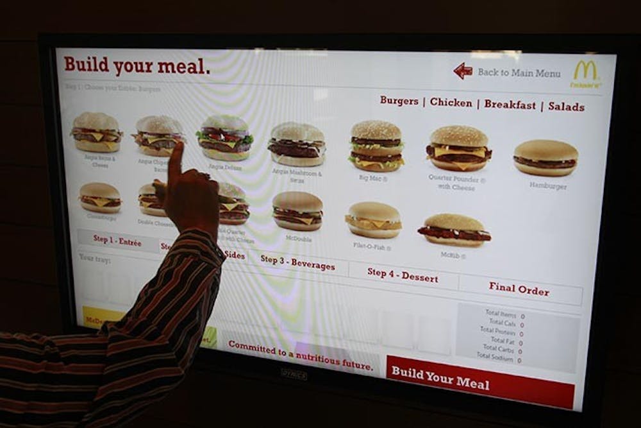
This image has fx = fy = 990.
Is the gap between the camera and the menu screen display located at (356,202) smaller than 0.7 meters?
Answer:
no
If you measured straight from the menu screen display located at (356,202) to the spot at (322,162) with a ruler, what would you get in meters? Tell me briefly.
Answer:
About 0.09 meters.
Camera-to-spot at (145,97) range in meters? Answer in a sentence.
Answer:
The camera is 1.71 meters from the spot at (145,97).
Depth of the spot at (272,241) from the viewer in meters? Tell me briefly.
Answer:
Depth: 1.68 meters.
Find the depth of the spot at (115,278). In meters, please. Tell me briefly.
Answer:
About 1.81 meters.
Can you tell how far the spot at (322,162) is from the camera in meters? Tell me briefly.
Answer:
Approximately 1.61 meters.
